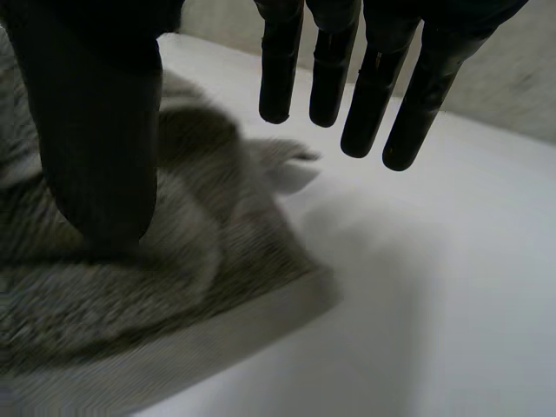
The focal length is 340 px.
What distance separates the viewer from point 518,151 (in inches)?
18.18

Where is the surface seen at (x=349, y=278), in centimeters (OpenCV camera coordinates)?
(5.5, 5.3, 25.0)

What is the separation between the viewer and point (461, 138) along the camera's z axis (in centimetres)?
47.9

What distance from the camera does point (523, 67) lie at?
1.627ft

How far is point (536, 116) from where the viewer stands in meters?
0.506

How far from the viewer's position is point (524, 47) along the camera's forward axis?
488mm

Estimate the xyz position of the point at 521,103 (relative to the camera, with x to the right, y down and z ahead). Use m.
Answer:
(0.372, -0.154, 0.511)

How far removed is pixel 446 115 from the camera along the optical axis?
56.0cm

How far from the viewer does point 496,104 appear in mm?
530

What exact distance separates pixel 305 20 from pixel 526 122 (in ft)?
1.405

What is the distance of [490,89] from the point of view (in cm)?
52.9

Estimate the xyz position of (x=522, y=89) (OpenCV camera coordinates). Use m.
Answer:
(0.369, -0.172, 0.505)

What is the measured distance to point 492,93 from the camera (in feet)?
1.734
